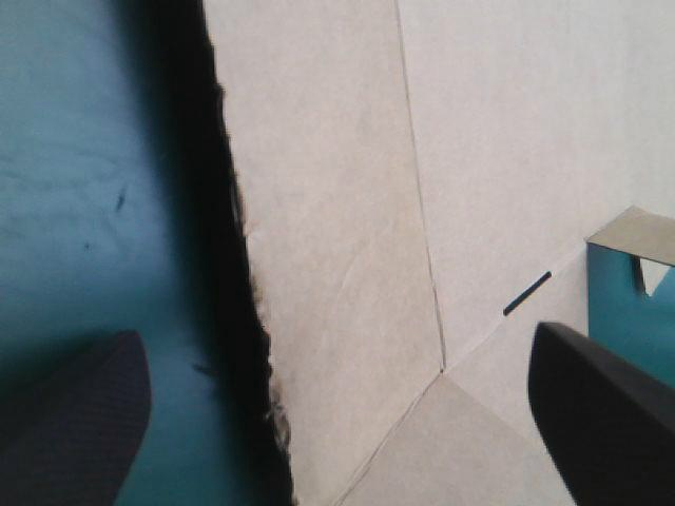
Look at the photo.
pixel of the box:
(349, 265)
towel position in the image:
towel not visible
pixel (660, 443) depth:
0.08 metres
